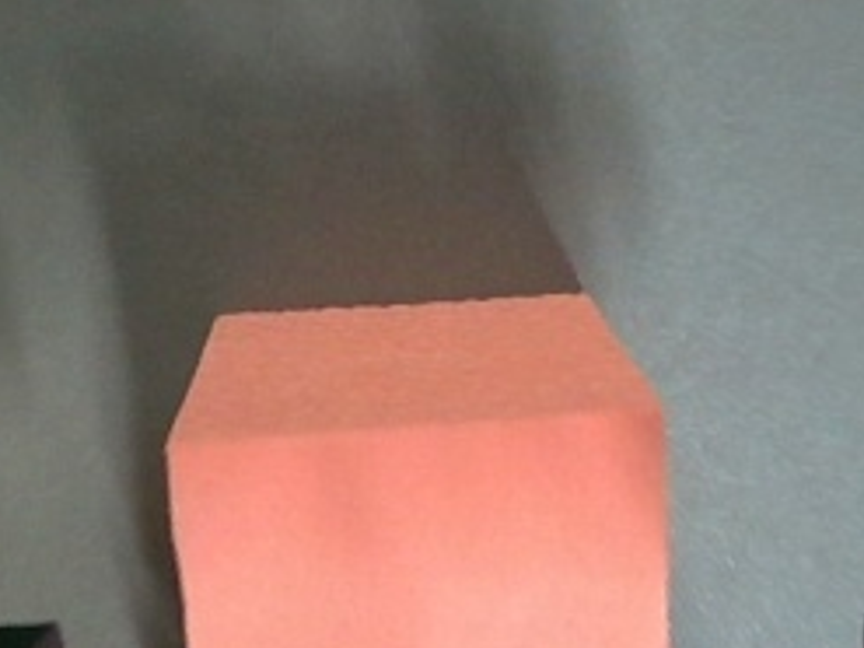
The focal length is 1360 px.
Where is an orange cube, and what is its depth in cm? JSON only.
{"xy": [421, 488], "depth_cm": 15.1}
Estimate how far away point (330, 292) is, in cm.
21.8
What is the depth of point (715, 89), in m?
0.222
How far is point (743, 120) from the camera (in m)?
0.223
